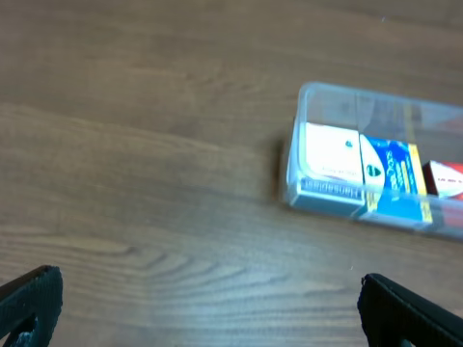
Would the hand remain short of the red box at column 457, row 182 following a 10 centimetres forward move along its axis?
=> Yes
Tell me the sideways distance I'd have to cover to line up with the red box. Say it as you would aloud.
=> Right by thirty-two centimetres
